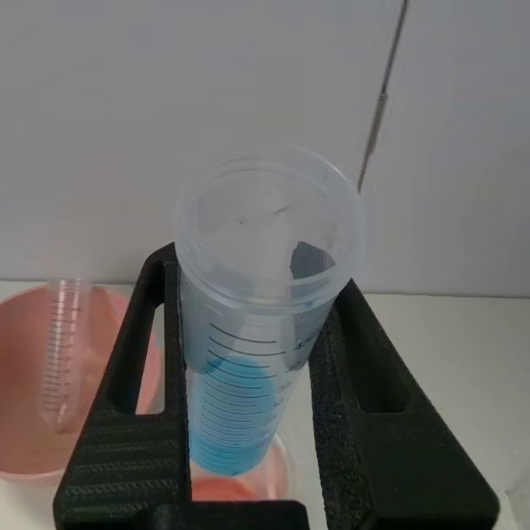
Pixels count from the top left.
How much is the width of the emptied graduated tube seen at (61, 381)? Give it in cm. Round it.
about 3 cm
What is the maximum extent of the emptied graduated tube seen at (61, 381)? Give it in cm. Round it.
about 12 cm
